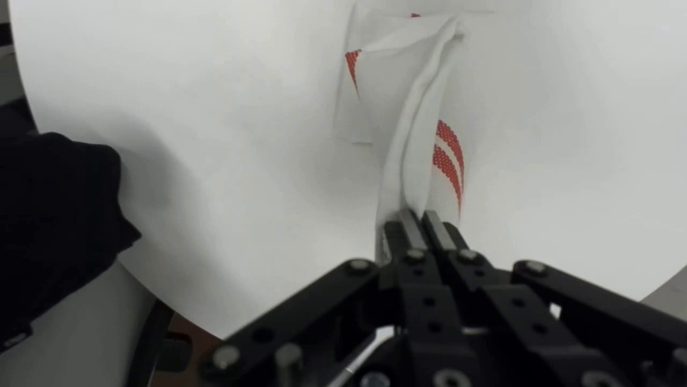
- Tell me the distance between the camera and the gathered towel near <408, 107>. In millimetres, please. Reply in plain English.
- I'd estimate 162 mm.
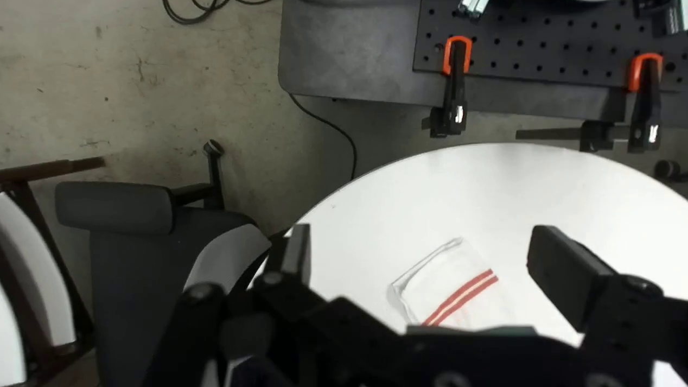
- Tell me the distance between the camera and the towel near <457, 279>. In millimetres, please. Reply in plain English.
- I'd estimate 628 mm.
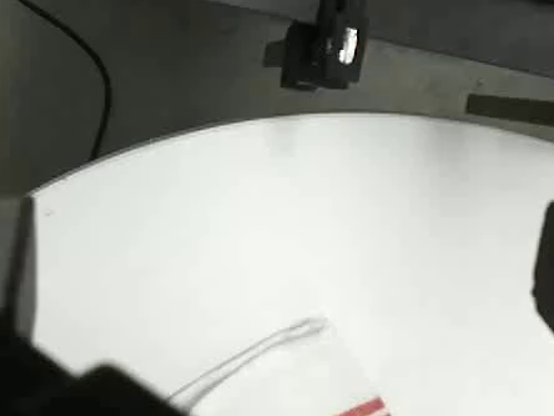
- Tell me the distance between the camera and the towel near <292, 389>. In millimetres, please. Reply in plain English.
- I'd estimate 664 mm.
